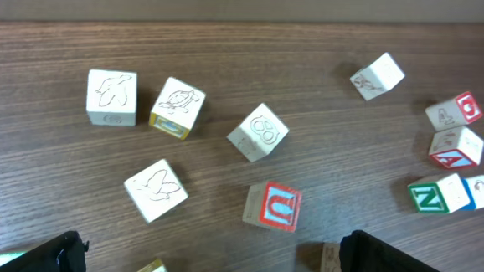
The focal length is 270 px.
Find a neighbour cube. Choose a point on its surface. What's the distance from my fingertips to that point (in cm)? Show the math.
Where the fingertips would meet: pixel (213, 246), depth ≈ 9.5 cm
Neighbour cube: pixel (110, 101), depth ≈ 17.8 cm
Ahead = object depth - fingertip depth = 17.8 - 9.5 = 8.3 cm
Right of the fingertips ≈ -6.8 cm
Down from the fingertips ≈ -6.5 cm
Total distance = √(ahead² + right² + down²) = √(8.3² + (-6.8)² + (-6.5)²) = 12.5 cm
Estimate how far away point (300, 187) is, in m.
0.24
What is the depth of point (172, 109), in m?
0.19
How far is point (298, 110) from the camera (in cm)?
25.5
